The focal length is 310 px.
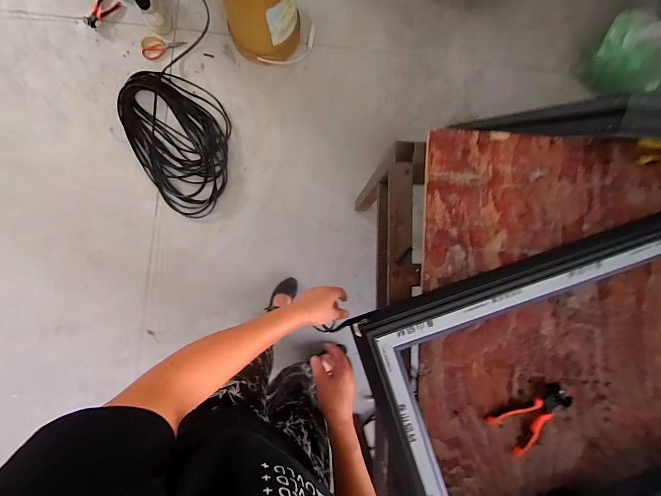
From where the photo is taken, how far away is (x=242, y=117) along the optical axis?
1362 millimetres

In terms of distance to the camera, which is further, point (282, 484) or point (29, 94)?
point (29, 94)

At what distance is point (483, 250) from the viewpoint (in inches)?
25.88

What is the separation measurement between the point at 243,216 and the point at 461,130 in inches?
38.44

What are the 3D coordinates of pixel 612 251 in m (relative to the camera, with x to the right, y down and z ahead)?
(0.564, 0.006, 0.619)

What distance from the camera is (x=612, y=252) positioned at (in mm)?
620

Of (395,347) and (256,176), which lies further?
(256,176)

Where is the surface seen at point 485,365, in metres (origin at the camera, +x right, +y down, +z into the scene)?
(0.325, 0.245, 0.646)

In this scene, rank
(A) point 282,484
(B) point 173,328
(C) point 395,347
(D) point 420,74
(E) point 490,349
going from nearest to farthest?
(A) point 282,484 < (C) point 395,347 < (E) point 490,349 < (B) point 173,328 < (D) point 420,74

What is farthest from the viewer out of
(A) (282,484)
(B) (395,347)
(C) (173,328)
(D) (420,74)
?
(D) (420,74)

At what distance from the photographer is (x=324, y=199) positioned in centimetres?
136.7

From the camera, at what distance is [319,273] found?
1.316 m

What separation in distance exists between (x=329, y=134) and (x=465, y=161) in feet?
2.751

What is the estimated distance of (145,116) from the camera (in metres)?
1.335

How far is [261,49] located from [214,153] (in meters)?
0.468

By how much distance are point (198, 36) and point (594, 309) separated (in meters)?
1.725

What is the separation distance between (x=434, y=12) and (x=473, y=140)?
3.645 feet

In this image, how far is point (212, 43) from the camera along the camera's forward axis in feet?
4.481

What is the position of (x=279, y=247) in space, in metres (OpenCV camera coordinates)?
(-0.223, -0.001, 1.351)

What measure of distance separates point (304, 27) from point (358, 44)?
0.825 feet

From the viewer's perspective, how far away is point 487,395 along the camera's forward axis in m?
0.645

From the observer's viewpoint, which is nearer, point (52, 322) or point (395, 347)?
point (395, 347)

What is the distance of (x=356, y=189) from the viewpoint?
1.379m
